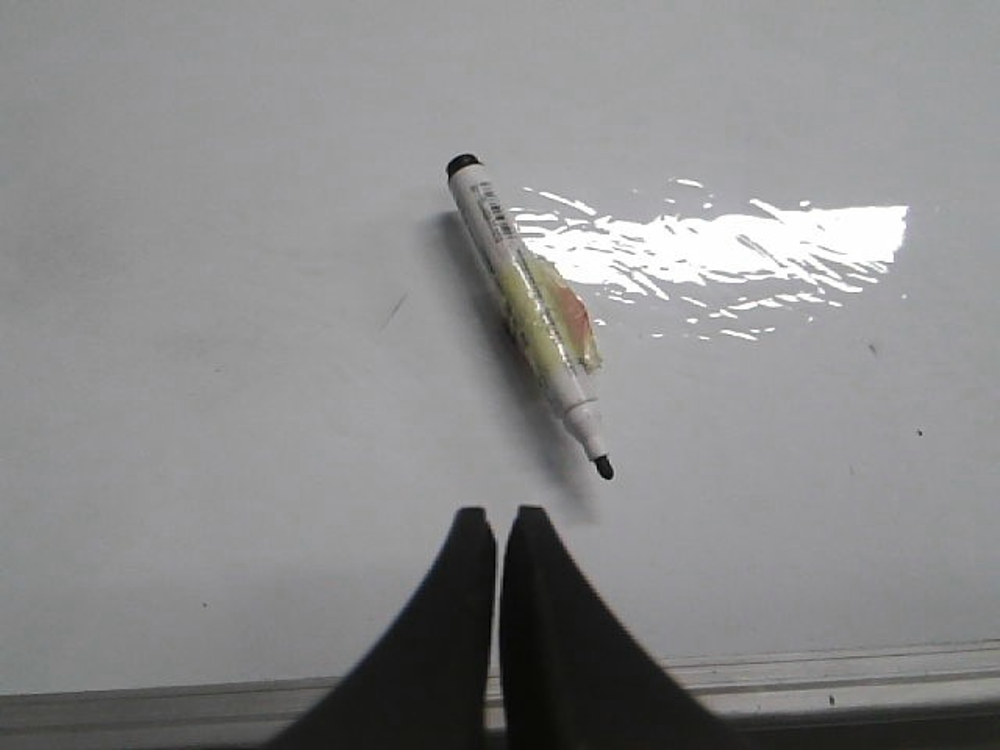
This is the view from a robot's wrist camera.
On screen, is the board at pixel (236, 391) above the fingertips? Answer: Yes.
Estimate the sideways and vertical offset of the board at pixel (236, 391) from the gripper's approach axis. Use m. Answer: Aligning the claw with the board at pixel (236, 391) in the gripper's own frame takes 0.091 m left and 0.040 m down.
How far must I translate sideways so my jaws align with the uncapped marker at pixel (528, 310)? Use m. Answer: 0.012 m right to line up with the uncapped marker at pixel (528, 310).
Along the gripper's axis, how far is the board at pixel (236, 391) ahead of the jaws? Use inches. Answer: 6.1 in from the fingertips.
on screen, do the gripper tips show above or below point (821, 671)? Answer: The gripper tips appear above point (821, 671) in the picture.
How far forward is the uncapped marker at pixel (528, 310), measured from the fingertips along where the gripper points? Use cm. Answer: The uncapped marker at pixel (528, 310) is 15.3 cm ahead.
